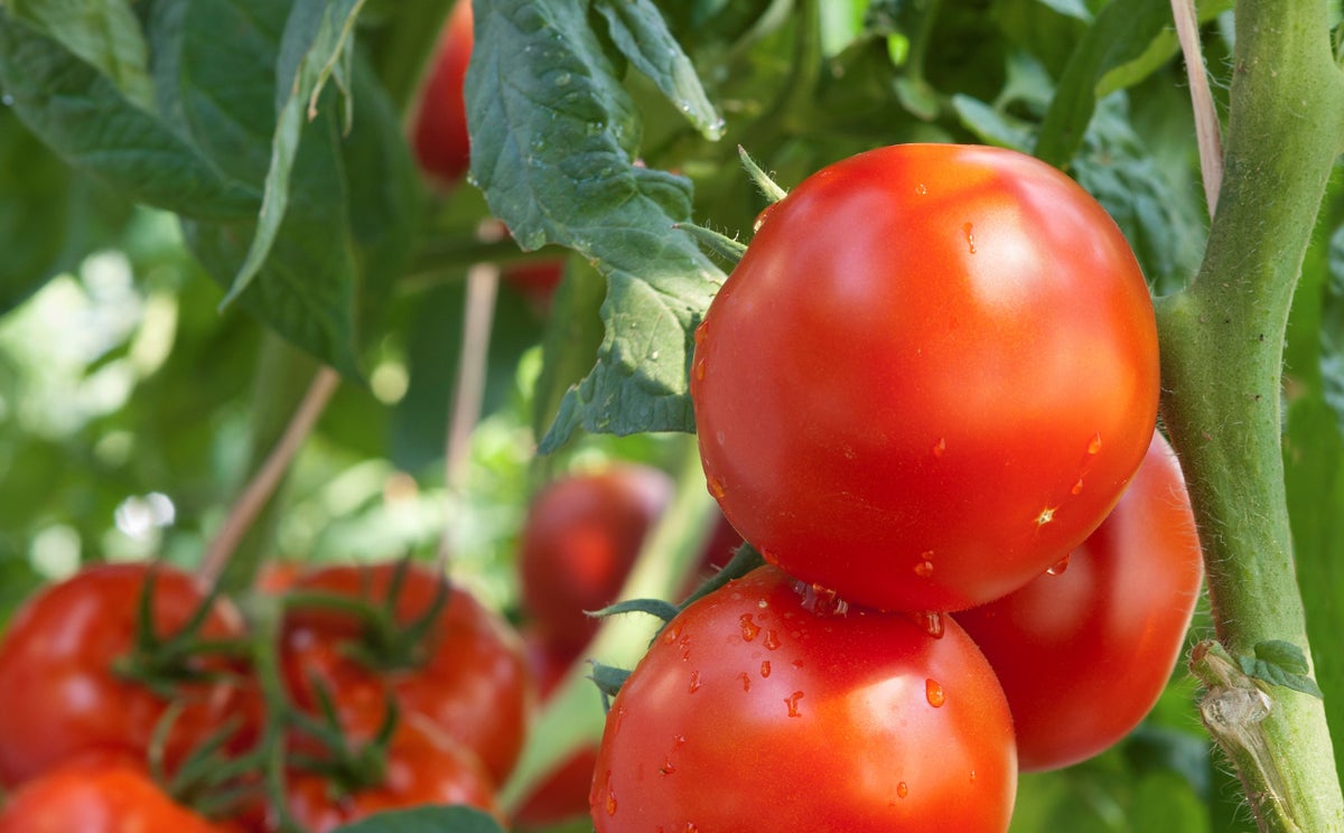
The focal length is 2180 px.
Estimate the distance that separates the red tomato at pixel <925, 375> and the green leaf at pixel <1279, 666>. Give it in centimeters.
Looks like 7.4 cm.
What's the grasp width for the red tomato at pixel <925, 375>, in centimeters?
roughly 7.1 cm
Measure the width of the green leaf at pixel <1279, 666> from the image. Give it in centimeters.
Close to 0.7 cm.
